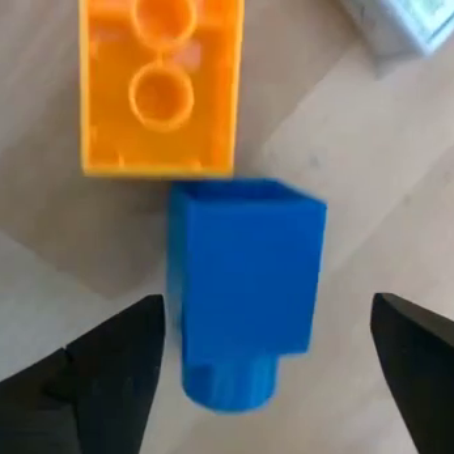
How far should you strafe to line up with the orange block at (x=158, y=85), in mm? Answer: left 24mm
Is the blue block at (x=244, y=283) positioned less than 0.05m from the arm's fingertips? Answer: yes
